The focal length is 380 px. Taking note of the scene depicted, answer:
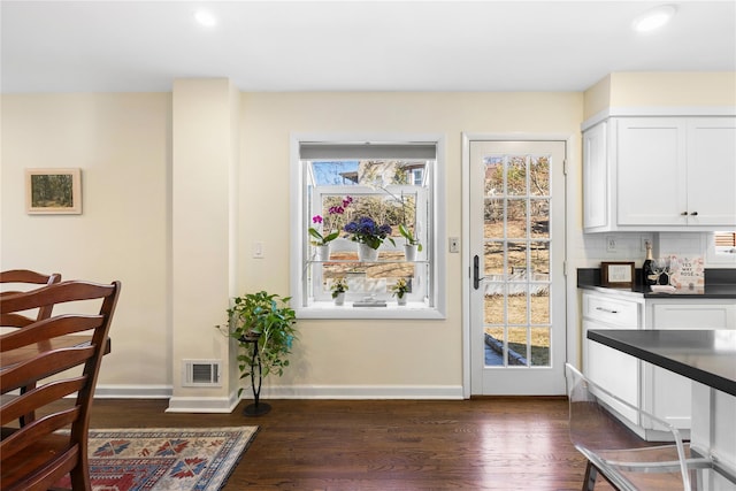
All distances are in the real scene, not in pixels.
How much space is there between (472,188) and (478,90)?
2.53 feet

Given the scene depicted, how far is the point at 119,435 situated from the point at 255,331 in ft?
3.34

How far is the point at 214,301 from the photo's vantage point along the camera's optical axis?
2.81m

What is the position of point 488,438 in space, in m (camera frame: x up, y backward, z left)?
(-1.20, -2.37, -0.75)

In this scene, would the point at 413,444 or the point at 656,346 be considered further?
the point at 413,444

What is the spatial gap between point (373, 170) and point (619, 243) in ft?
6.69

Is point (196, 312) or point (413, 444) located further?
point (196, 312)

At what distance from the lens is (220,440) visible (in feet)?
7.63

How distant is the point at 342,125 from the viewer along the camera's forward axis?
3.05 metres

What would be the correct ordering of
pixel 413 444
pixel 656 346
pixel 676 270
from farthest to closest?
pixel 676 270 → pixel 413 444 → pixel 656 346

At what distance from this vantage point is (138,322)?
3.06 m

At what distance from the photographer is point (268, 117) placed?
120 inches

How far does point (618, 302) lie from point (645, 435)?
0.81 metres

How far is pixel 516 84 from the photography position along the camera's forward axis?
2908 millimetres

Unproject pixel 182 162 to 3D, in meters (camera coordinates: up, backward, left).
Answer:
(0.61, -2.80, 1.37)

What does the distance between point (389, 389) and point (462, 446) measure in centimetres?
82

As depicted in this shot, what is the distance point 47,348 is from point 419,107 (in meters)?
2.75

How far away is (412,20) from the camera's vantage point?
2109 millimetres

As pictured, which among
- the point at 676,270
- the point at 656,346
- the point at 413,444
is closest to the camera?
the point at 656,346

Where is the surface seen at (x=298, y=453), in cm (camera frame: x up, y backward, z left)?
(-120, -220, 40)

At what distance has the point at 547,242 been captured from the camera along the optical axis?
9.96 ft

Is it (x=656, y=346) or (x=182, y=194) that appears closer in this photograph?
(x=656, y=346)

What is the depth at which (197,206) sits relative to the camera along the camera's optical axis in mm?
2803
